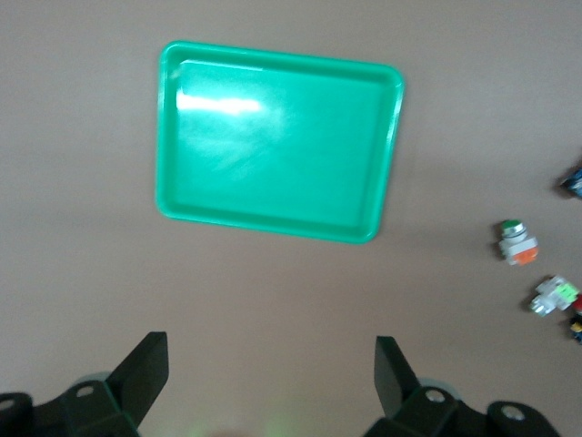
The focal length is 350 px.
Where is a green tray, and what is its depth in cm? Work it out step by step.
Position in the image: (275, 141)
Edge pixels: (158, 129), (390, 156)
Size in the image = √((390 - 158)² + (156 - 129)²) = 234 px
Actual size ≈ 33.6 cm
Distance from the camera = focal length · actual size / size in the image = 350 · 33.6 / 234 = 50.3 cm
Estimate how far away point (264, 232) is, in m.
0.559
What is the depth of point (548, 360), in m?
0.588
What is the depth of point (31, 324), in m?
0.628
